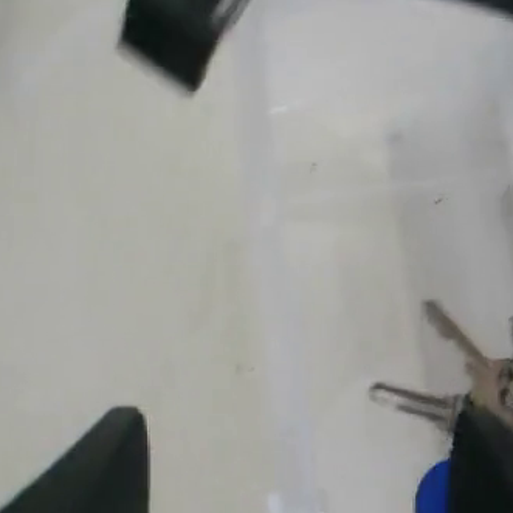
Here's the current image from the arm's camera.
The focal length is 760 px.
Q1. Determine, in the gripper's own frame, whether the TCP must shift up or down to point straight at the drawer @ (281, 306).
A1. Down.

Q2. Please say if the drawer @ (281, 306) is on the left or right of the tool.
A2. Left.

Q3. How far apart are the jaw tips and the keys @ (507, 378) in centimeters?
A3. 25.8 centimetres.

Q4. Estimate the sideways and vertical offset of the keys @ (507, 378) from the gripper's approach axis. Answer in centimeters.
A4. Right 9.6 centimetres, then down 10.8 centimetres.

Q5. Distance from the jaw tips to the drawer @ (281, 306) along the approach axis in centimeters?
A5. 22.3 centimetres.

